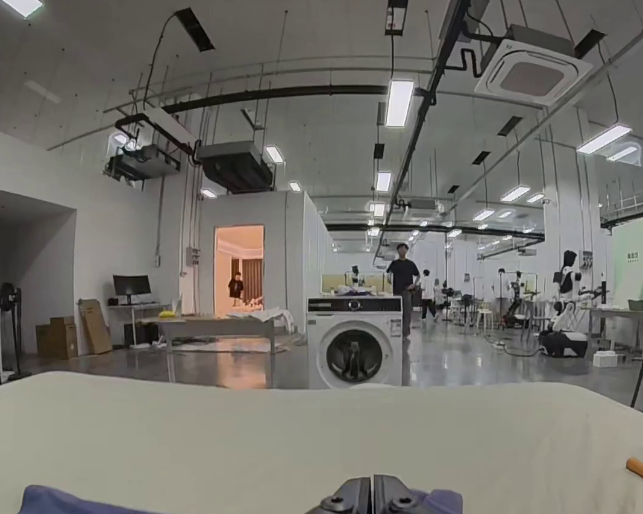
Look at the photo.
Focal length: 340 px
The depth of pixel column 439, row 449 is 0.51 metres.
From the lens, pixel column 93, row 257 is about 5.15 metres away.
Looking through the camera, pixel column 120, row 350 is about 5.25 metres away.
